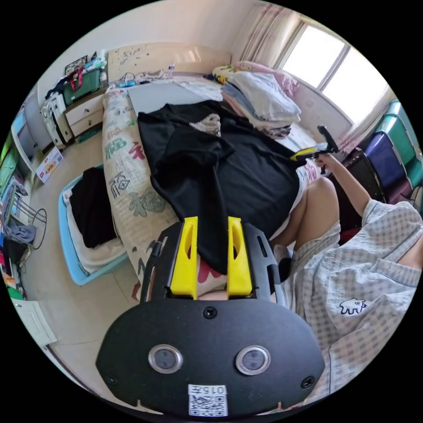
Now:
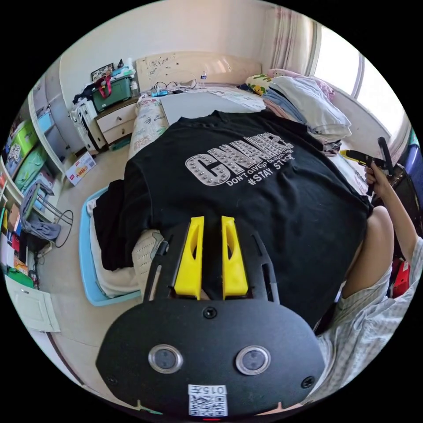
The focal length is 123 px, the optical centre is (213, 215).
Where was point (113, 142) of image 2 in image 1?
[80, 134]
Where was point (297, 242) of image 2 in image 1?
[227, 191]
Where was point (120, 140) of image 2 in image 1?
[86, 131]
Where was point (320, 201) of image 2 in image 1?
[251, 168]
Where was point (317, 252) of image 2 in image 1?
[244, 198]
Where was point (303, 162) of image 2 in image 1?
[242, 142]
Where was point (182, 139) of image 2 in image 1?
[147, 129]
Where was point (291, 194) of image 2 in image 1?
[226, 163]
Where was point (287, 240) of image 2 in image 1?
[219, 190]
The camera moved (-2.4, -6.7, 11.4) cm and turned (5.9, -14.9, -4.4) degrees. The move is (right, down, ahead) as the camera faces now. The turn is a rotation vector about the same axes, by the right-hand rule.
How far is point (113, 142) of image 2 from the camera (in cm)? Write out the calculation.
In image 1: (80, 134)
Lens distortion: too large to triangulate
Estimated depth ≈ 104.1 cm
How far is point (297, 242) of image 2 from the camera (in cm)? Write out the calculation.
In image 1: (227, 191)
Lens distortion: too large to triangulate
Estimated depth ≈ 17.2 cm
